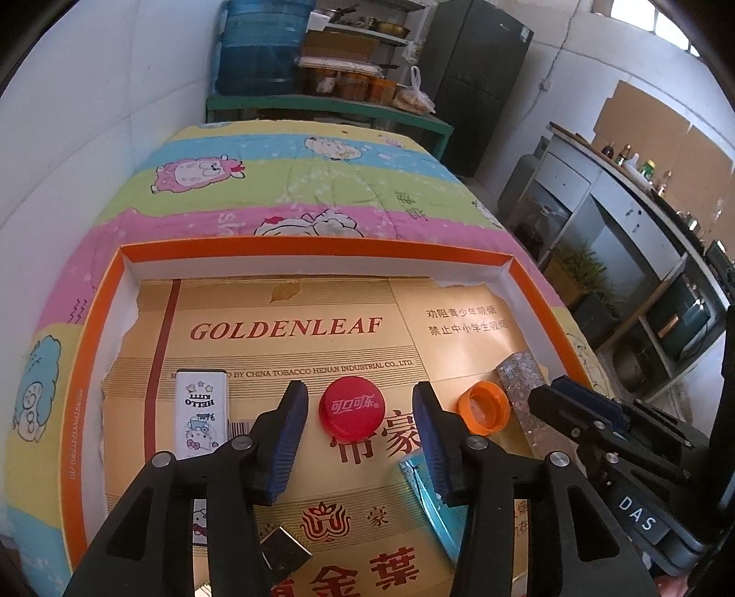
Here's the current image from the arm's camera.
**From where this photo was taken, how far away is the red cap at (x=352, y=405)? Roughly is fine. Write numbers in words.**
five inches

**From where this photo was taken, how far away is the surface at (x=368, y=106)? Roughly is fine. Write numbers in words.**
twenty-eight inches

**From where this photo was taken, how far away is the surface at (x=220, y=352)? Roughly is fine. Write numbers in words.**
five inches

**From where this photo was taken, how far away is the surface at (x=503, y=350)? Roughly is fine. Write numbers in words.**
seven inches

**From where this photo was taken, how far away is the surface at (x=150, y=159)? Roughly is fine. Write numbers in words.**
eleven inches

